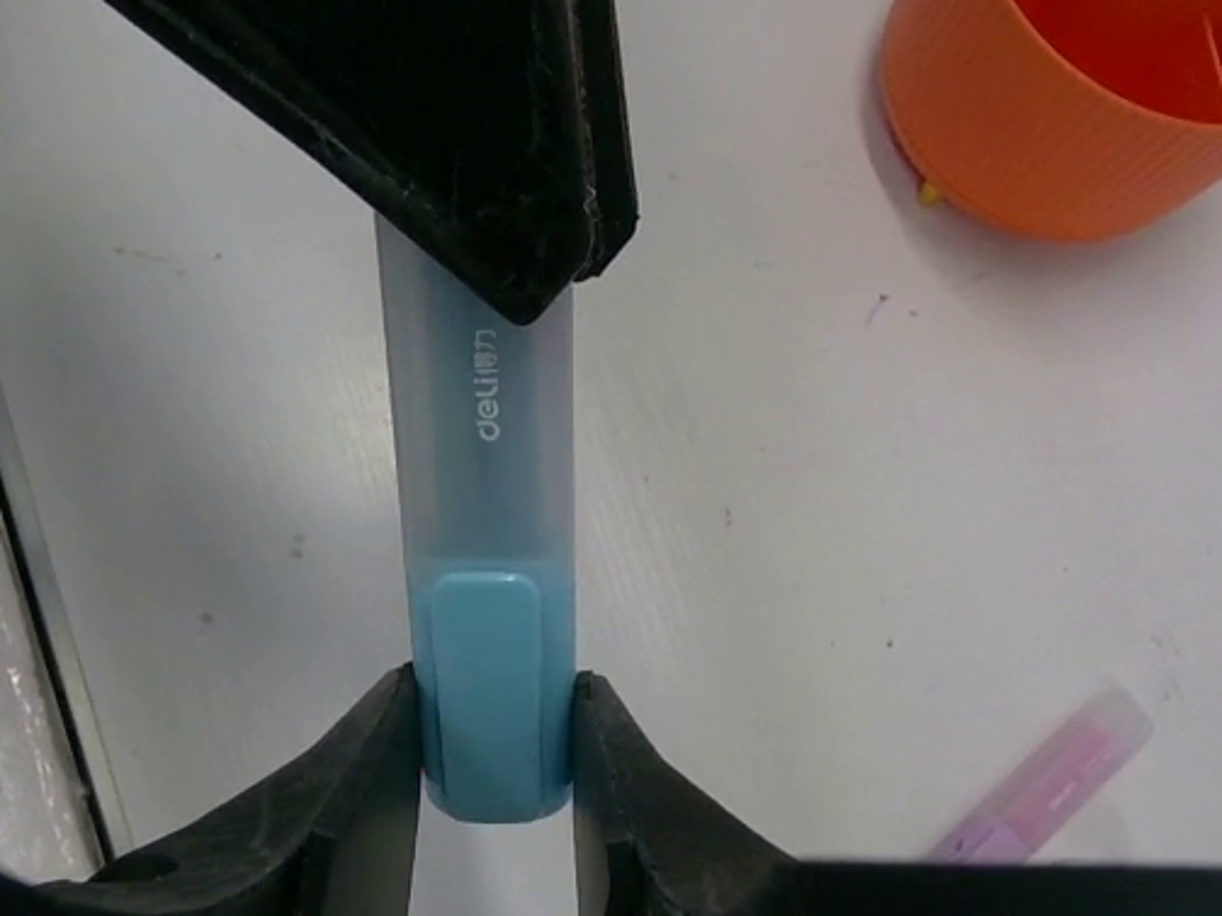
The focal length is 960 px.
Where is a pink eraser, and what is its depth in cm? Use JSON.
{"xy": [1104, 737], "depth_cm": 35.2}
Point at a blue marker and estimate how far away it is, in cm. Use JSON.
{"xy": [477, 380], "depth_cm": 12.2}
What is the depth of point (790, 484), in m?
0.369
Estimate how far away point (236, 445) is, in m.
0.349
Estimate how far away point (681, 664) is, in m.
0.350
